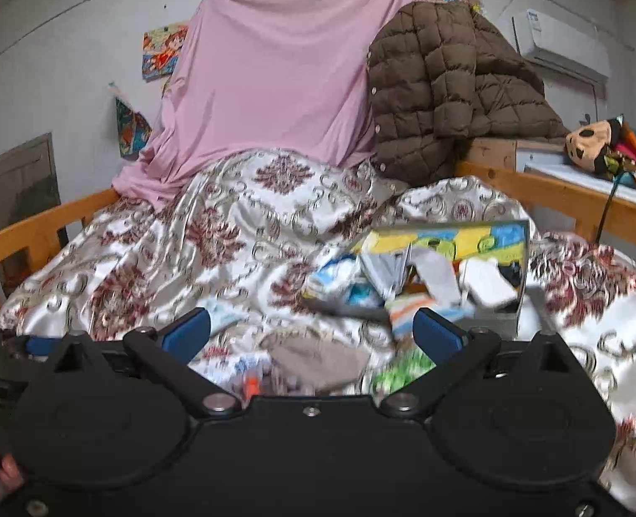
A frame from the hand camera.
i need the depth for the point at column 419, row 303
[cm]
Answer:
36.6 cm
i need the depth for the point at column 493, row 170
[cm]
Answer:
64.3 cm
i need the depth for the point at column 123, row 27
[cm]
Answer:
96.1 cm
i need the depth for the point at column 98, row 119
[cm]
Answer:
110.7 cm
